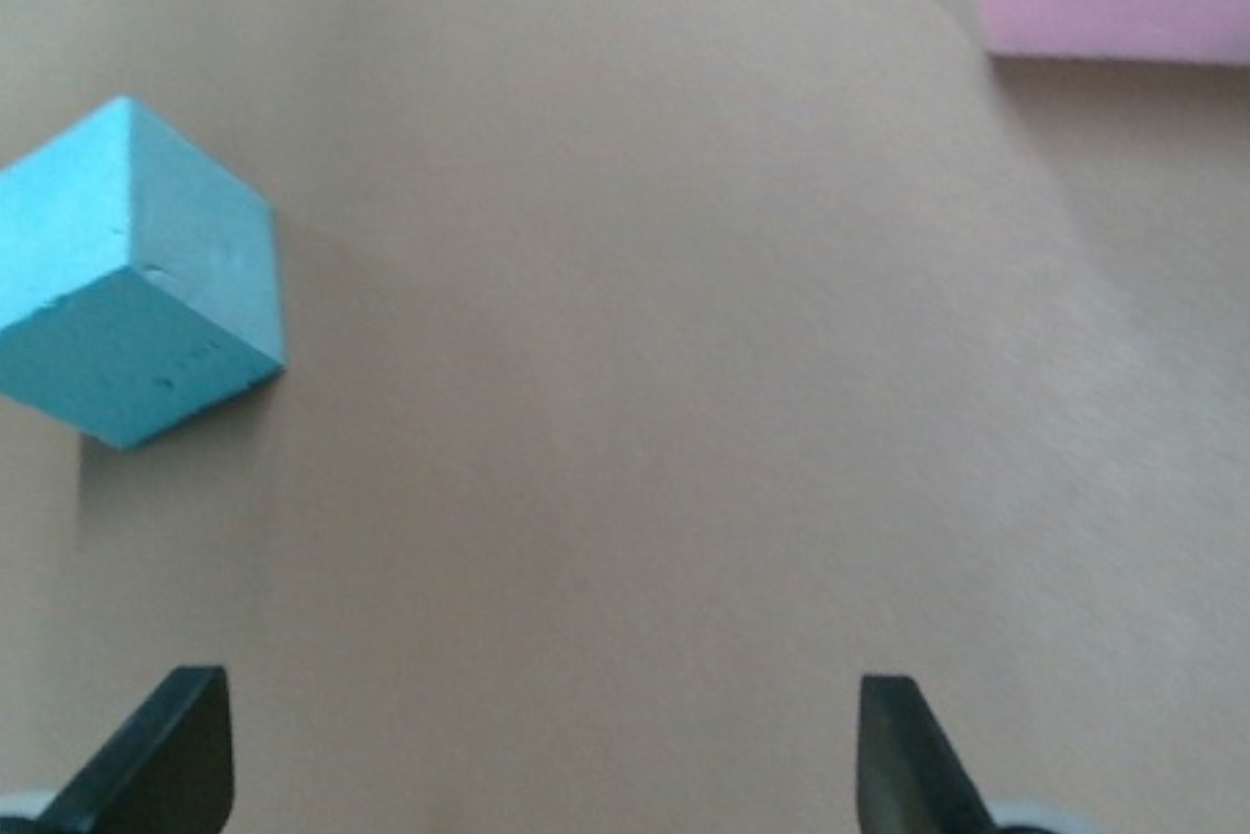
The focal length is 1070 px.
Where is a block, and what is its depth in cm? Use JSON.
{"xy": [111, 263], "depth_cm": 25.1}
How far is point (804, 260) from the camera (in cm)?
24.6
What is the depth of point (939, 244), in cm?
23.3
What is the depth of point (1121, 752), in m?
0.176
